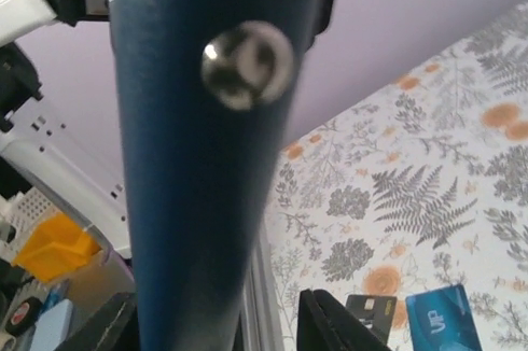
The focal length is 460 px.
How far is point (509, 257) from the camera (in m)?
0.41
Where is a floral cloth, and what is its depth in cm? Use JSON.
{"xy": [483, 182], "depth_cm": 48.6}
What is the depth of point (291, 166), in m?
0.74
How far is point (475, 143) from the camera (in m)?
0.53
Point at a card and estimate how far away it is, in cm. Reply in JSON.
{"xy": [442, 327], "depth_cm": 40.0}
